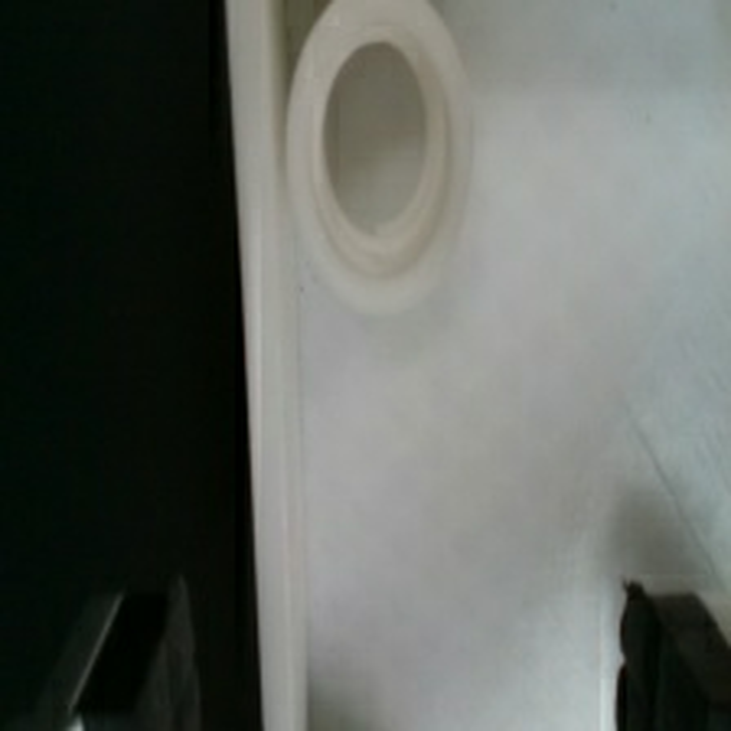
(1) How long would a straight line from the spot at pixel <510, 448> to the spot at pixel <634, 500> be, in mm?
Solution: 32 millimeters
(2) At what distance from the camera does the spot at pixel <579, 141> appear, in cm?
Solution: 11.4 centimeters
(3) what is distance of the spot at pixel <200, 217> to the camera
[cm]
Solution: 11.9 centimeters
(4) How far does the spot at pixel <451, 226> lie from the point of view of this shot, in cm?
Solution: 9.4 centimeters
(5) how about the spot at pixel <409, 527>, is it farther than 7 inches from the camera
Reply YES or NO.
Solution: NO
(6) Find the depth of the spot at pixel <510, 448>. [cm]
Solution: 12.7 centimeters
